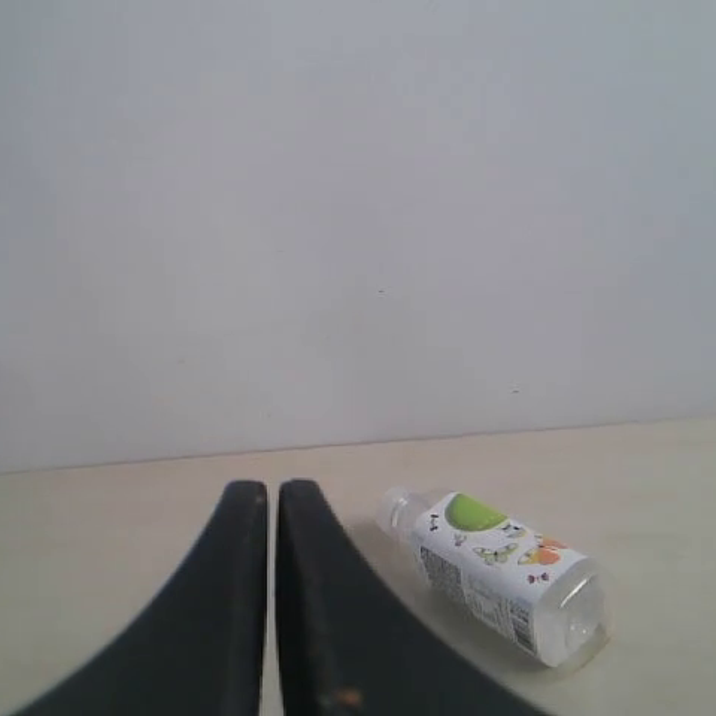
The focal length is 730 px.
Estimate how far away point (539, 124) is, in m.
0.53
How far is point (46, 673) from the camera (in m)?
0.61
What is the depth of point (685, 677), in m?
0.44
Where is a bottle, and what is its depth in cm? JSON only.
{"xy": [495, 573], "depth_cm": 47.4}
